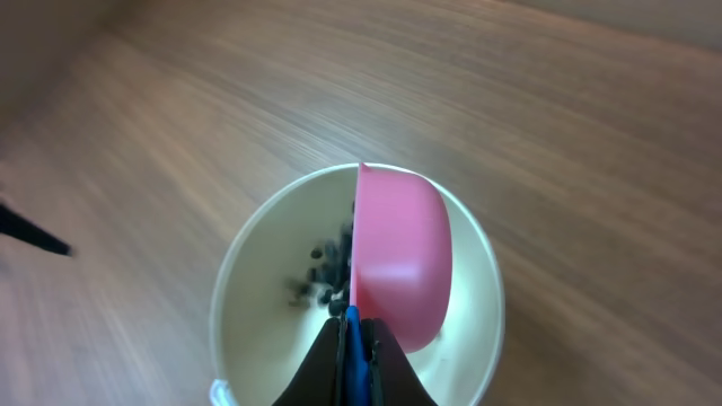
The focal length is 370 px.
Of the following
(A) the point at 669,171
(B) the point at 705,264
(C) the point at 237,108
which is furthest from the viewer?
(C) the point at 237,108

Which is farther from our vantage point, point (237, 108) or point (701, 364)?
point (237, 108)

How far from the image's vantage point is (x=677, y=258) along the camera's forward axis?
24.6cm

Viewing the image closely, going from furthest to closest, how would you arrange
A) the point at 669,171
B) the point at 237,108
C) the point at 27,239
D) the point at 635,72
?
the point at 237,108 > the point at 635,72 > the point at 669,171 > the point at 27,239

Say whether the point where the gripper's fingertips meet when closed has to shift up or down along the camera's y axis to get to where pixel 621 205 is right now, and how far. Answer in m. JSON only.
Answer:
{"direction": "up", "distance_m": 0.032}

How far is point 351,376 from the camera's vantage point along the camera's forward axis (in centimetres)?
7.5

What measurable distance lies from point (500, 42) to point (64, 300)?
0.556 metres

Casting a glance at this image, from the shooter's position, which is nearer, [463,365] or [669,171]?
[463,365]

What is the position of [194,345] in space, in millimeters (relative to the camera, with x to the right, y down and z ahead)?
(-152, 134, 339)

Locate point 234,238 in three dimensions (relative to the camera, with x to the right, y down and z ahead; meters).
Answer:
(-0.126, 0.037, 0.375)

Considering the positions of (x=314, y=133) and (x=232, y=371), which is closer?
(x=232, y=371)

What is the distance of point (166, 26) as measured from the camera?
23.66 inches

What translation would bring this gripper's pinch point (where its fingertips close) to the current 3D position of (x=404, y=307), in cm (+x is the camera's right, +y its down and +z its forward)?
(1.5, -0.1, 2.2)

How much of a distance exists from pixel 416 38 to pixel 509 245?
0.832 feet

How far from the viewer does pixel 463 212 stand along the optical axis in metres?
0.202

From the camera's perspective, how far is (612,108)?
30.3cm

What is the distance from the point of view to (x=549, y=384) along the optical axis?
241mm

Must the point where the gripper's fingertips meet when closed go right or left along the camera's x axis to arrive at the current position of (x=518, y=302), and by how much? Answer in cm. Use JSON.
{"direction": "right", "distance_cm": 11.8}

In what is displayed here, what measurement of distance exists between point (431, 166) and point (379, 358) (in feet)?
0.921

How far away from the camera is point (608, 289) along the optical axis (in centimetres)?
25.2

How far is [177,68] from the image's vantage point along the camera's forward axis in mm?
539

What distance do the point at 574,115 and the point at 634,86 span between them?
53 mm

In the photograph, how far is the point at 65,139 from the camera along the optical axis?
55.8 cm

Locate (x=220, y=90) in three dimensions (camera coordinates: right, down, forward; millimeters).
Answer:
(-181, -147, 482)

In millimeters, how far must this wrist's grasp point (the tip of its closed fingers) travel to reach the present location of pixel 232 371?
155

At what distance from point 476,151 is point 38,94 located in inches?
30.00

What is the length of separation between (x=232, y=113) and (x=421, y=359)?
14.23 inches
